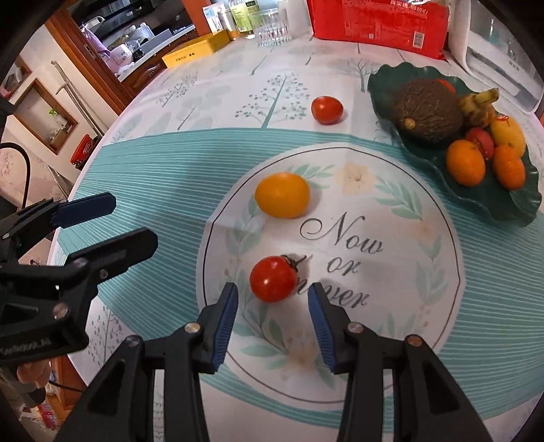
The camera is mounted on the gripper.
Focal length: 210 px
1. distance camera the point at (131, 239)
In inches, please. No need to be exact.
It's about 3 in away.
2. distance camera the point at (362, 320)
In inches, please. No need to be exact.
It's about 4 in away.
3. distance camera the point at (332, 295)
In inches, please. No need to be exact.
It's about 5 in away.
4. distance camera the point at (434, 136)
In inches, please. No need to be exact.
It's about 4 in away.
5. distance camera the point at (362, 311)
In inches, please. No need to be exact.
It's about 5 in away.
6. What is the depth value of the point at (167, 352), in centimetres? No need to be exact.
I'd say 6 cm.
